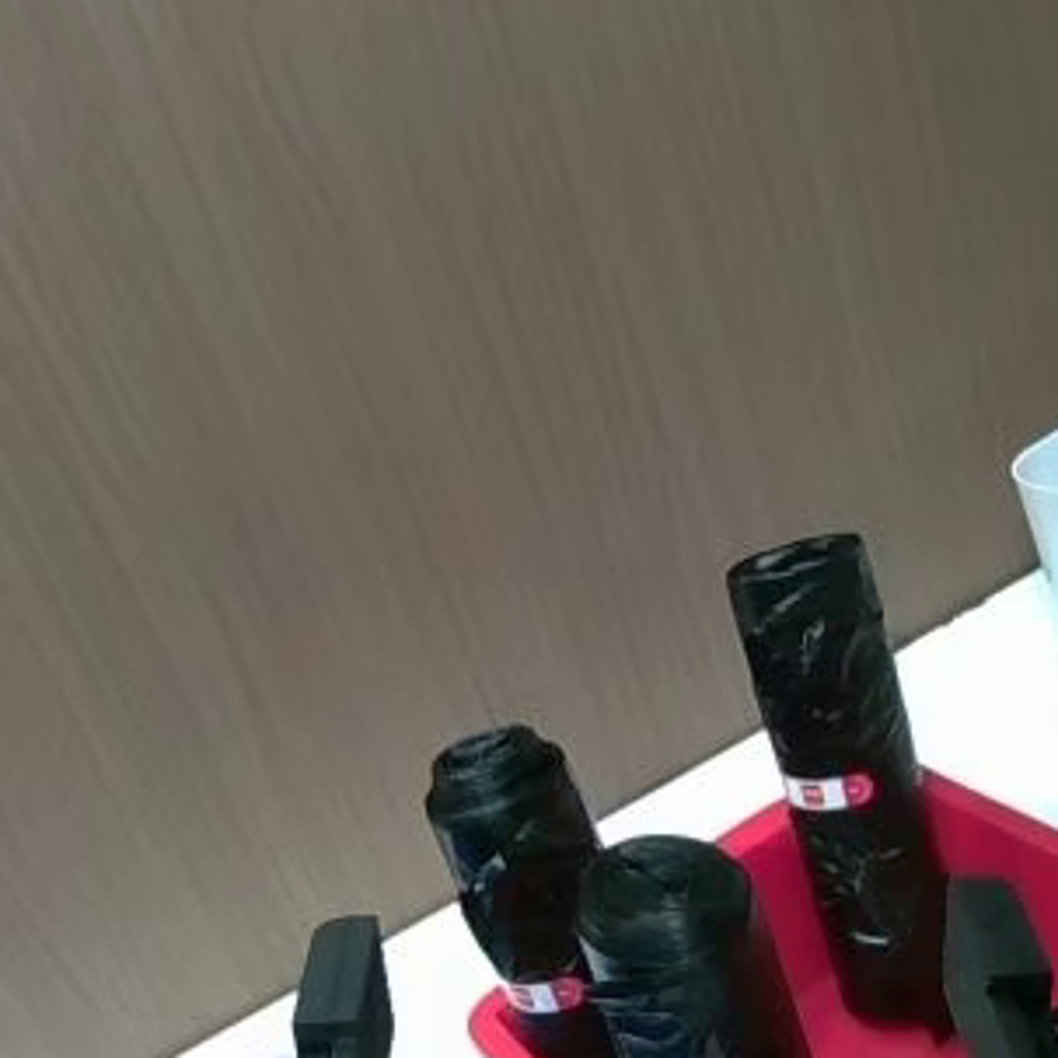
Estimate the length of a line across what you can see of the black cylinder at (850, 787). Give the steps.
Real span ~ 4.2 cm
Edges: (792, 802), (917, 771)
Apparent span = sqrt((917 - 792)**2 + (802 - 771)**2) = 129 px
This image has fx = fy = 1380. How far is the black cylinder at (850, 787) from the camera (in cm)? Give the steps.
Depth = focal length * real span / apparent span = 1380 * 4.2 / 129 = 44.9 cm
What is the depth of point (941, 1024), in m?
0.457
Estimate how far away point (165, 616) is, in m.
0.539
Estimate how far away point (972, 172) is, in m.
0.673
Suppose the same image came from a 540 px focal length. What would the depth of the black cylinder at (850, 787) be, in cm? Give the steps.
Depth = focal length * real span / apparent span = 540 * 4.2 / 129 = 17.6 cm
